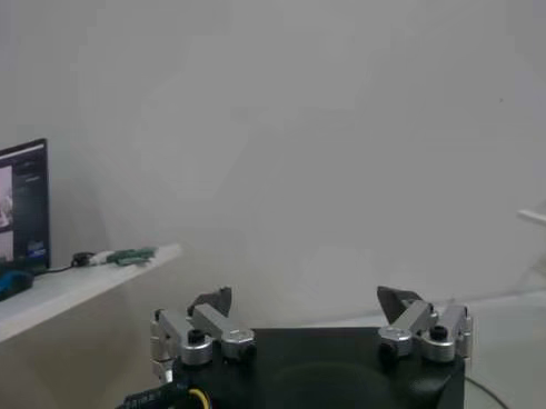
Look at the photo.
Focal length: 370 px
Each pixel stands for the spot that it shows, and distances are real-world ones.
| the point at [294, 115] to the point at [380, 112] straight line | 15 cm |
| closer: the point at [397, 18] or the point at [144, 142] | the point at [397, 18] |
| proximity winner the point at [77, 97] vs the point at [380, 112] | the point at [380, 112] |
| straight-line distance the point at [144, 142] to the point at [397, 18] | 51 cm |
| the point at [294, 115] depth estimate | 65 cm |
